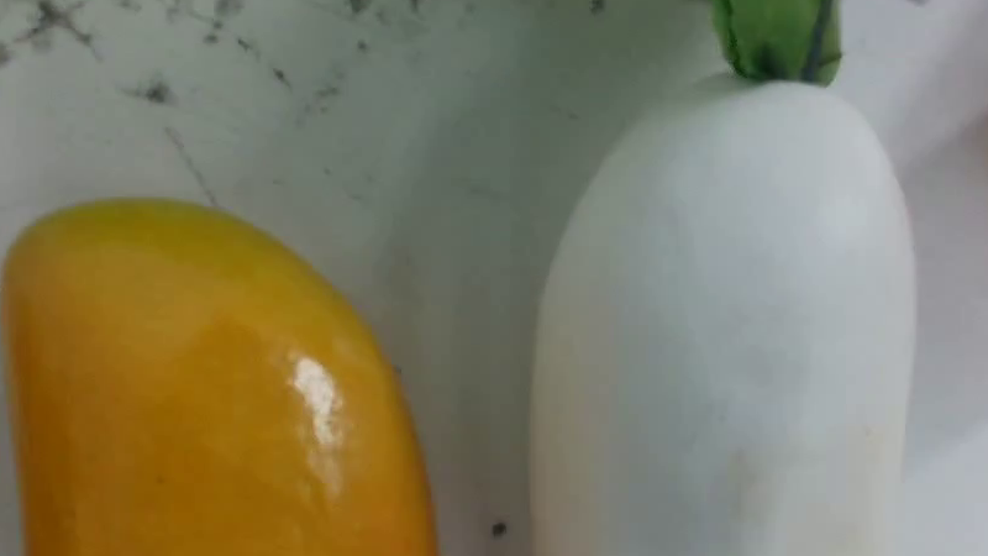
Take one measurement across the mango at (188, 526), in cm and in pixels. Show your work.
Physical span ~ 5.5 cm
Opposite edges: (25, 539), (430, 507)
Span in the image = sqrt((430 - 25)**2 + (539 - 507)**2) = 406 px
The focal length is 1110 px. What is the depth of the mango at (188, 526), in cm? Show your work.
Distance = focal length * physical span / span in the image = 1110 * 5.5 / 406 = 15.0 cm
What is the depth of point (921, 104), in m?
0.184
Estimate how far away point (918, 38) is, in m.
0.183
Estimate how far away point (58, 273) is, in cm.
14.9
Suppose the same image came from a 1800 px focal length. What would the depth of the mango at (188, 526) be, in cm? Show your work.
Distance = focal length * physical span / span in the image = 1800 * 5.5 / 406 = 24.4 cm
